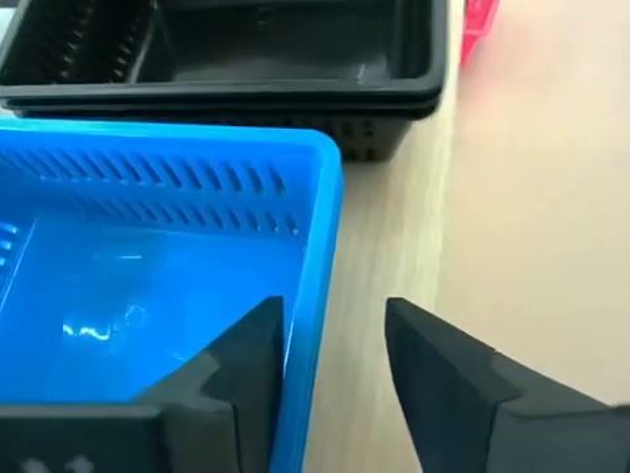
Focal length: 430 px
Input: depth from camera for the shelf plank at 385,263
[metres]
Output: The camera is 0.174 metres from the shelf plank at 385,263.
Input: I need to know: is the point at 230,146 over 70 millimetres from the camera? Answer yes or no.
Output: yes
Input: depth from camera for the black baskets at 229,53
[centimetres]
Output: Roughly 22.8 centimetres.
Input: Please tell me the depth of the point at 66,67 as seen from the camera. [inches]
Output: It's about 7.6 inches away.
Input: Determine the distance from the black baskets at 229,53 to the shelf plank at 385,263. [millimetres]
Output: Best guess: 143 millimetres.
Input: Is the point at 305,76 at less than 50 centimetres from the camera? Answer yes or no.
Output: yes
